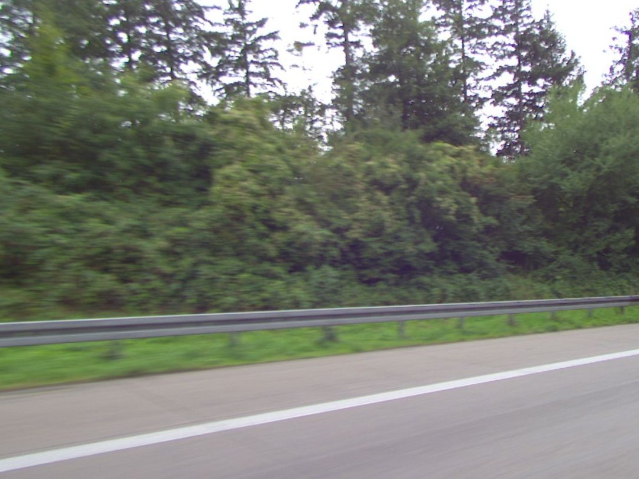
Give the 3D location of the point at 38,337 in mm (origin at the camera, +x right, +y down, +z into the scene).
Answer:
(-3741, 1263, 8022)

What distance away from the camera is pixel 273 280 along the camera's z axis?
592 inches

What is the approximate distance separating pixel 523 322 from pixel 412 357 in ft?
20.3

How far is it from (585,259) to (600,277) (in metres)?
2.19

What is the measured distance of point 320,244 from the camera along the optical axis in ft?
55.2

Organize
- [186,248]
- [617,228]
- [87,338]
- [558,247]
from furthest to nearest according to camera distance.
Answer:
1. [617,228]
2. [558,247]
3. [186,248]
4. [87,338]

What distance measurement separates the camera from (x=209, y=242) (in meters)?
14.9

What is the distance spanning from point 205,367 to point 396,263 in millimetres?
10130

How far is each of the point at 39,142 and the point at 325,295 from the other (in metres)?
8.87

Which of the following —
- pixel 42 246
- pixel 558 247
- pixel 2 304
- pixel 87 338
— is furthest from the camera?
pixel 558 247

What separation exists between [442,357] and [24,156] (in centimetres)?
1331

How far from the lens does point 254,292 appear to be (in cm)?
1445

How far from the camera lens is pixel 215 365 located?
896 centimetres

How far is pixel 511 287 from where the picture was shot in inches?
797

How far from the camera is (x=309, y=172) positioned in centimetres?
1770

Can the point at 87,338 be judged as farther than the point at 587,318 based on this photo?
No

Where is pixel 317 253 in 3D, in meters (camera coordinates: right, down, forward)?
(-0.03, 0.37, 16.63)

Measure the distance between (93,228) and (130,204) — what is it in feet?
4.22

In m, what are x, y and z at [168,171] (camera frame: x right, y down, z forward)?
(-4.07, -1.76, 16.30)

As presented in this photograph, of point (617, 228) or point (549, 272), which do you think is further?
point (617, 228)

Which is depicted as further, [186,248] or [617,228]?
[617,228]

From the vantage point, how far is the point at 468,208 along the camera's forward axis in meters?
19.1

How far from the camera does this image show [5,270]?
1193 centimetres
